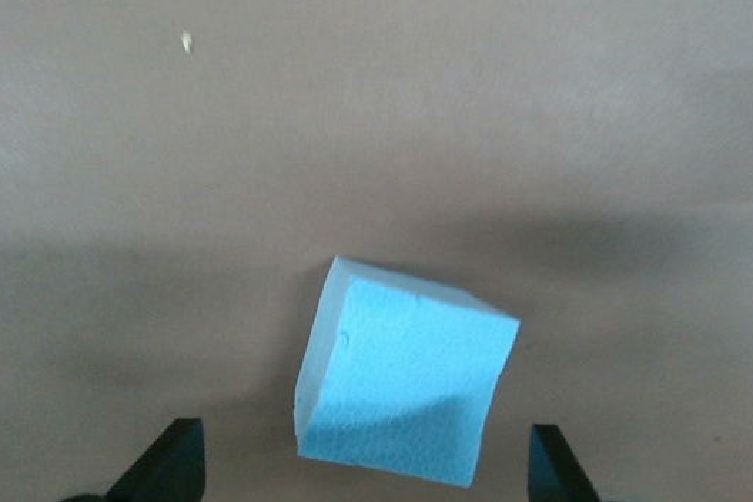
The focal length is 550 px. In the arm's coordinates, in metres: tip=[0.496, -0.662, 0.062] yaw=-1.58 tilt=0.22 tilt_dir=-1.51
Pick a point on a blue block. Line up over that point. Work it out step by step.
Blue block: at (405, 372)
Spot straight below the gripper: (367, 456)
Offset right in the picture ≈ 0.011 m
Offset up in the picture ≈ 0.026 m
Picture right, in the arm's axes = (cos(yaw), sin(yaw)) = (cos(-1.58), sin(-1.58)) = (-0.009, -1.000)
Picture up, in the arm's axes = (-sin(yaw), cos(yaw)) = (1.000, -0.009)
Move = offset right · picture right + offset up · picture up = 0.011 · (-0.009, -1.000) + 0.026 · (1.000, -0.009) = (0.026, -0.011) m
Goal = tip + move = (0.496, -0.662) + (0.026, -0.011) = (0.522, -0.673) m
Distance to move = √(0.026² + (-0.011)²) = 0.028 m
Lined up already (within 0.02 m)? 0.028 ≥ 0.02, so no
